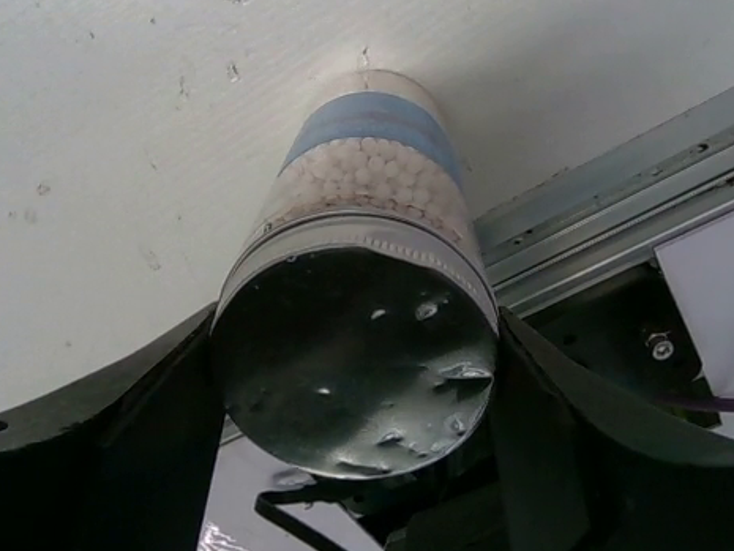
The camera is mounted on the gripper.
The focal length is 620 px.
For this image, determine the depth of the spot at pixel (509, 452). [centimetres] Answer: 12.3
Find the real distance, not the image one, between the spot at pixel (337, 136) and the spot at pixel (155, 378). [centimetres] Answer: 9.0
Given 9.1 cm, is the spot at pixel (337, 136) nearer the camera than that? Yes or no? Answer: No
